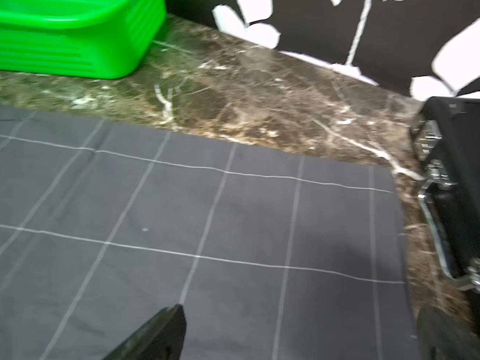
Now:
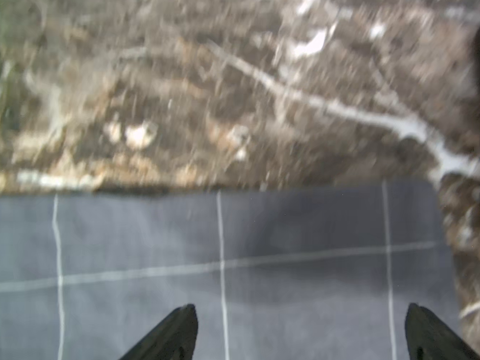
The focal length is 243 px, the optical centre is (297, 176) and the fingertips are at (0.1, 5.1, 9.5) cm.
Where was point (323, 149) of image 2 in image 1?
[346, 153]
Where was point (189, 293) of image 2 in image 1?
[282, 185]
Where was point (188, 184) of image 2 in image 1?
[289, 152]
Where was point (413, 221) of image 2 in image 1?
[382, 182]
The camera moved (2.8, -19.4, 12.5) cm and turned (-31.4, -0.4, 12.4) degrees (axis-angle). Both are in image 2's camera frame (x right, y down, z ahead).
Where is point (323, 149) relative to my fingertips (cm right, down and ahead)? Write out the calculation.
In image 1: (346, 153)
Lens distortion: small
Without the rotation = (346, 153) rotated by (31.4, 0.4, -12.4) degrees = (336, -19)
Shift in y = -19 - 149 = -168 px
Pixels from centre = -19 - 176 = -195 px
Depth = (focal length · move down - pixels from centre · move ahead) / shift = (243 · (-19.4) - (-195) · 12.5) / (-168) = (-4714.2 - (-2437.5)) / (-168) = -2276.7 / (-168) = 13.6 cm
Right of the camera = (x - centre x) · depth / focal length = (323 - 297) · 13.6 / 243 = 1.5 cm
Down from the camera = (y - centre y) · depth / focal length = (149 - 176) · 13.6 / 243 = -1.5 cm
Offset = (right, down, depth) - fingertips = (1.5, -1.5, 13.6) - (0.1, 5.1, 9.5) = (1.4, -6.6, 4.1) cm
Between the fingers? no
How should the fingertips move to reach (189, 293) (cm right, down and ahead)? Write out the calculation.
In image 1: (282, 185)
Lens distortion: small
Without the rotation = (282, 185) rotated by (31.4, 0.4, -12.4) degrees = (268, 45)
Shift in y = 45 - 293 = -248 px
Pixels from centre = 45 - 176 = -131 px
Depth = (focal length · move down - pixels from centre · move ahead) / shift = (243 · (-19.4) - (-131) · 12.5) / (-248) = (-4714.2 - (-1637.5)) / (-248) = -3076.7 / (-248) = 12.4 cm
Right of the camera ≈ -5.5 cm
Down from the camera ≈ 5.6 cm
Offset = (right, down, depth) - fingertips = (-5.5, 5.6, 12.4) - (0.1, 5.1, 9.5) = (-5.6, 0.5, 2.9) cm
Between the fingers? no
